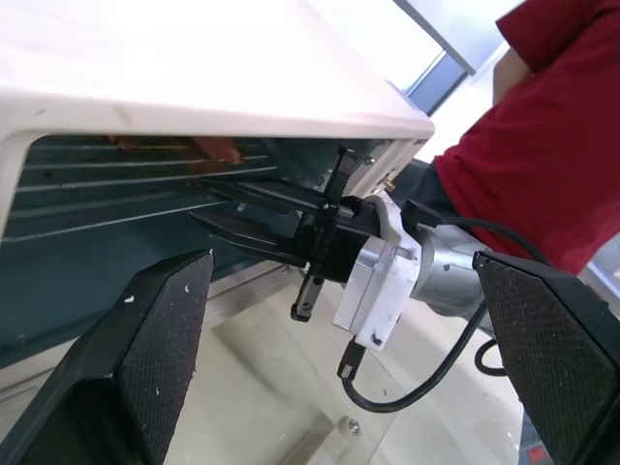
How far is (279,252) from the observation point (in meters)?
0.238

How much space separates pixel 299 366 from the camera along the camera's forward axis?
316 mm

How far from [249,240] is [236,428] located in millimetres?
127

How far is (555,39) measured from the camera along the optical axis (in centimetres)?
64.3

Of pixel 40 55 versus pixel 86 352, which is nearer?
pixel 86 352

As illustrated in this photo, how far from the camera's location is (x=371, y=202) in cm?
24.9

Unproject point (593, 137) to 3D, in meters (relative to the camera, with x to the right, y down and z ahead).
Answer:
(0.450, -0.155, 0.595)

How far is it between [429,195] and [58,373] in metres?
0.832

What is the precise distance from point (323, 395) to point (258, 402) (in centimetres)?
6.2

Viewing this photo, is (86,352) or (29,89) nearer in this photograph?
(86,352)

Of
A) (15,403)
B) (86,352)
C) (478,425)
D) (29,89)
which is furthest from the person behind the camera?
(478,425)

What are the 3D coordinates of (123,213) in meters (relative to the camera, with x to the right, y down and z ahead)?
(-0.106, -0.012, 0.218)

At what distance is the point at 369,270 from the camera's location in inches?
6.92

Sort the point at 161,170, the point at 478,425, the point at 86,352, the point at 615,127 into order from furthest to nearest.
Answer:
the point at 615,127 → the point at 478,425 → the point at 161,170 → the point at 86,352

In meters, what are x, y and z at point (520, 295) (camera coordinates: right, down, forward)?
(0.047, 0.014, 0.084)

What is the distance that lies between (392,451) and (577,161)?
56.6 cm

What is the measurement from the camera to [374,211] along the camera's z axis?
241mm

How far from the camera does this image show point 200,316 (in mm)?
93

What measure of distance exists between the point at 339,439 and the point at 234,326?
0.118 m

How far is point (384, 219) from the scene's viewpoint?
0.227 meters

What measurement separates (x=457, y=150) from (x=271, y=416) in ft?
2.312

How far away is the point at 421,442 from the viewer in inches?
13.35

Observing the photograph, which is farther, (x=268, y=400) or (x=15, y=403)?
(x=268, y=400)
